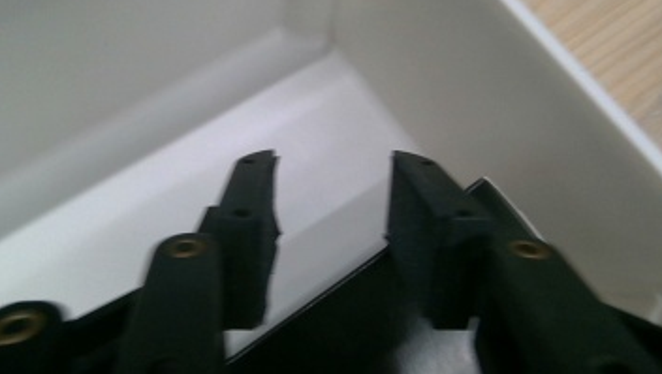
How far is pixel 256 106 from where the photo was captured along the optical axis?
17.7 centimetres

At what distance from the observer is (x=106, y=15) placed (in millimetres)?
127

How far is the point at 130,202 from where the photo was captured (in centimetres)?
16.0

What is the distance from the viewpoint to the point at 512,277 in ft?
0.225

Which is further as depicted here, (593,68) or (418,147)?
(593,68)

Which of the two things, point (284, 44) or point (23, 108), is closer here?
point (23, 108)

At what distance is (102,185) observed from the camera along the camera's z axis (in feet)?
0.526

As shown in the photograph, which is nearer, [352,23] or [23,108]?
[23,108]

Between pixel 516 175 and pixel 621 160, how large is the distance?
1.37 inches

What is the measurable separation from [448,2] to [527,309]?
0.306ft

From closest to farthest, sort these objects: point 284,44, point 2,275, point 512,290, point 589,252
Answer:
point 512,290
point 589,252
point 2,275
point 284,44

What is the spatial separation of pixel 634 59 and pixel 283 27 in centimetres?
16.9

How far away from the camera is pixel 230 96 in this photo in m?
0.177

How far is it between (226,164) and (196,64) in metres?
0.045

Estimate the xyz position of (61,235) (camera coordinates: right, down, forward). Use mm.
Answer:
(-106, 19, 153)

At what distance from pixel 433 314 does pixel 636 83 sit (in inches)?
7.22

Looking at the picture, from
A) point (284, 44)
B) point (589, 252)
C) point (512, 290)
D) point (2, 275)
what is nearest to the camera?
point (512, 290)

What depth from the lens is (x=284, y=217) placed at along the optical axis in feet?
0.543

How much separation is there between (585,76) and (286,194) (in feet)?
0.354

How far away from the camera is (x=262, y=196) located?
87 mm

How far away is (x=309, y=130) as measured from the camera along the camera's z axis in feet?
0.580

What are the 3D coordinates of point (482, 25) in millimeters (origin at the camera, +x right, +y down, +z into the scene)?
(42, -45, 116)

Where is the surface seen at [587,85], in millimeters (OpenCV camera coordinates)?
(61, -24, 102)
